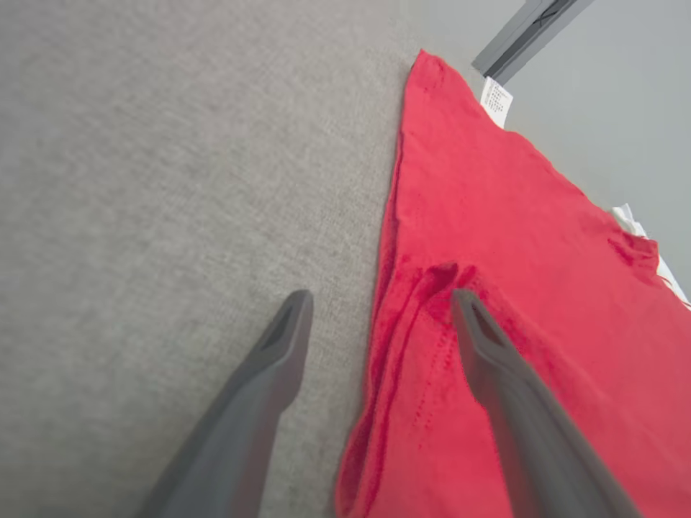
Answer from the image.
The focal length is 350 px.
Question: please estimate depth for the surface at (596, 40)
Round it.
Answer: Roughly 52 cm.

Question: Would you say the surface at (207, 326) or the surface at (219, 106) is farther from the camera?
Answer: The surface at (219, 106).

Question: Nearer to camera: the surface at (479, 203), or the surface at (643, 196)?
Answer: The surface at (479, 203).

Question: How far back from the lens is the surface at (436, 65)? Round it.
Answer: Roughly 21 cm.

